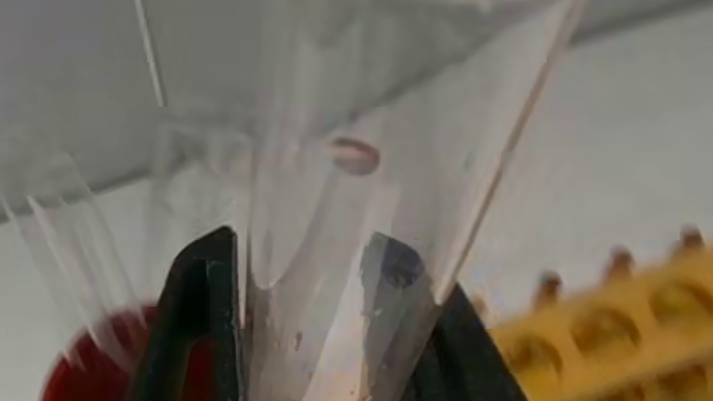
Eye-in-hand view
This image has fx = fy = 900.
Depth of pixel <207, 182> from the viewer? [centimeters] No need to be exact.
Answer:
approximately 47 cm
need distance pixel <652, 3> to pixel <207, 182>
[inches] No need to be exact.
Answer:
approximately 11 in
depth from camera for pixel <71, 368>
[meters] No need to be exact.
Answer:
approximately 0.30 m
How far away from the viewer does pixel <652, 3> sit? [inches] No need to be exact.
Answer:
approximately 21 in
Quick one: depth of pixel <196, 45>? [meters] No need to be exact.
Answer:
approximately 0.42 m
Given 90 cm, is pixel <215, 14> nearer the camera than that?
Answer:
yes
